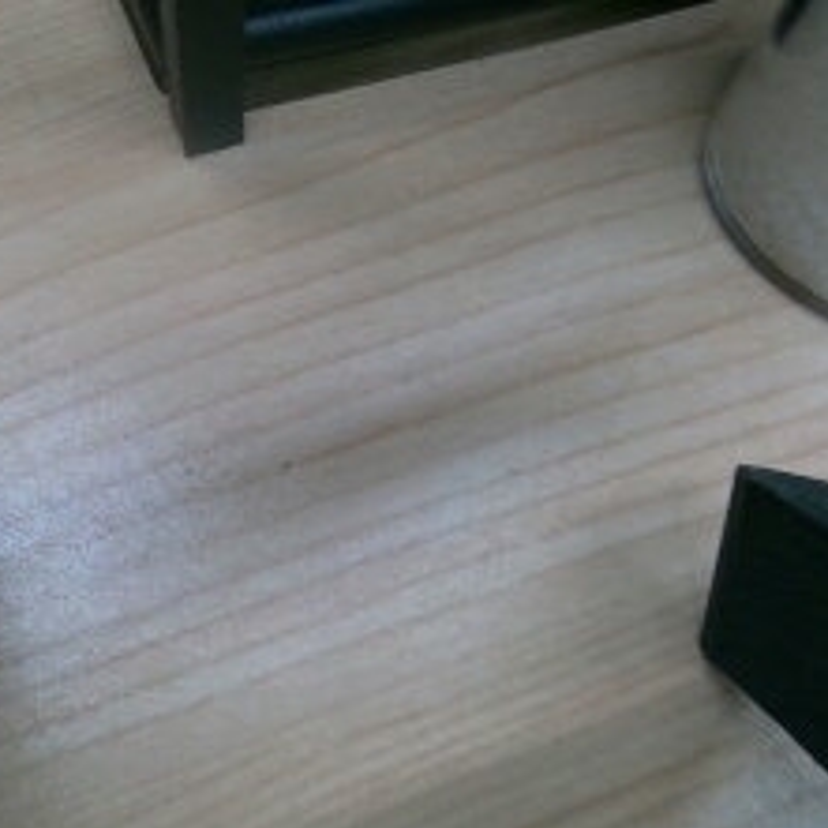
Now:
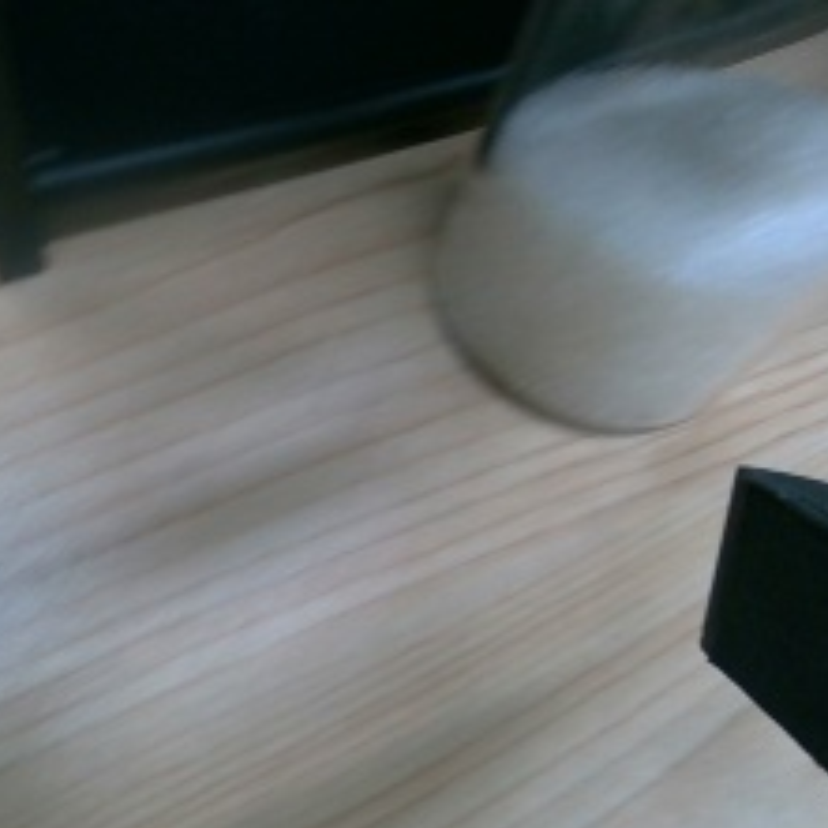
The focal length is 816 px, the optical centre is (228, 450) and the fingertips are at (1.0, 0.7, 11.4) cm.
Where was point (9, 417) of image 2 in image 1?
[202, 303]
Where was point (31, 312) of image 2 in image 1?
[227, 188]
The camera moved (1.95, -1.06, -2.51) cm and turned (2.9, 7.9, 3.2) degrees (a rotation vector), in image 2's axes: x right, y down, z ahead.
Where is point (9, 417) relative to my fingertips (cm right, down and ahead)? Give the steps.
Same point in image 1: (202, 303)
Lens distortion: small
With the camera's turn undone = (202, 303) rotated by (-2.9, -7.9, -3.2) degrees = (82, 348)
Parallax in x = 82 - 9 = 73 px
Pixels from centre = 82 - 228 = -146 px
Depth = (focal length * move right - pixels from centre * move ahead) / parallax = (816 * 1.95 - (-146) * (-2.51)) / 73 = (1591.2 - 366.46) / 73 = 1224.74 / 73 = 16.8 cm
Right of the camera = (x - centre x) * depth / focal length = (9 - 228) * 16.8 / 816 = -4.5 cm
Down from the camera = (y - centre y) * depth / focal length = (417 - 450) * 16.8 / 816 = -0.7 cm
Offset = (right, down, depth) - fingertips = (-4.5, -0.7, 16.8) - (1.0, 0.7, 11.4) = (-5.5, -1.4, 5.4) cm
Between the fingers? no
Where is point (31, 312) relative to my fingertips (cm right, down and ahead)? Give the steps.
Same point in image 1: (227, 188)
Lens distortion: small
With the camera's turn undone = (227, 188) rotated by (-2.9, -7.9, -3.2) degrees = (101, 234)
Parallax in y = 234 - 312 = -78 px
Pixels from centre = 234 - 450 = -216 px
Depth = (focal length * move down - pixels from centre * move ahead) / parallax = (816 * (-1.06) - (-216) * (-2.51)) / (-78) = (-864.96 - 542.16) / (-78) = -1407.12 / (-78) = 18.0 cm
Right of the camera = (x - centre x) * depth / focal length = (31 - 228) * 18.0 / 816 = -4.3 cm
Down from the camera = (y - centre y) * depth / focal length = (312 - 450) * 18.0 / 816 = -3.0 cm
Offset = (right, down, depth) - fingertips = (-4.3, -3.0, 18.0) - (1.0, 0.7, 11.4) = (-5.3, -3.7, 6.6) cm
Between the fingers? no
